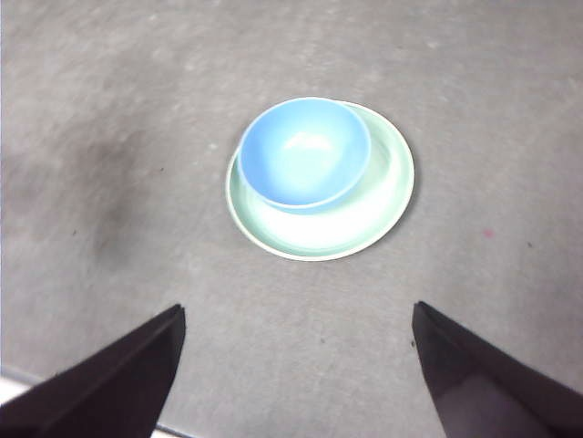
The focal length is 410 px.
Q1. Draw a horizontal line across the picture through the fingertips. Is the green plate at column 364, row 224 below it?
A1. No

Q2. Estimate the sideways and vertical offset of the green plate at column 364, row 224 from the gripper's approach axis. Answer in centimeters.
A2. Right by 6.8 cm / down by 8.8 cm

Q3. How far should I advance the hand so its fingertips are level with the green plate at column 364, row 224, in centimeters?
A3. 28.9 cm

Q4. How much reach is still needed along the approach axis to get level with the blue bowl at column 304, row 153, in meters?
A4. 0.373 m

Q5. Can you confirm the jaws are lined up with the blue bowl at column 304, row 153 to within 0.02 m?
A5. No

